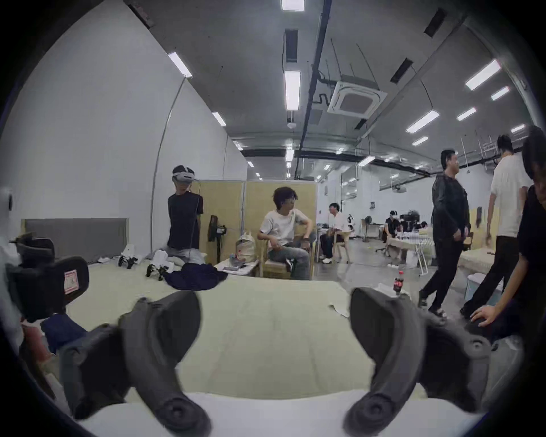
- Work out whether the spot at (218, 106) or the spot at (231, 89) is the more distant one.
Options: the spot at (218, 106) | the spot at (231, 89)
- the spot at (218, 106)
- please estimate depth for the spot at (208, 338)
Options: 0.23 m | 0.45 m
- 0.45 m
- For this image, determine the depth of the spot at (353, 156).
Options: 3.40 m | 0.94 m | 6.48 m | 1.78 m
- 6.48 m
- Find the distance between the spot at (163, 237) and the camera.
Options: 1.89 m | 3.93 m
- 1.89 m
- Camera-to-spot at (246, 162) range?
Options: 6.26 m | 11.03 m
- 6.26 m
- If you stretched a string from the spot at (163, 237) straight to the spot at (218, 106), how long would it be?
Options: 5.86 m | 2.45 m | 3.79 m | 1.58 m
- 5.86 m
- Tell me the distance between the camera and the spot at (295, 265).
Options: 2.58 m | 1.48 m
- 1.48 m
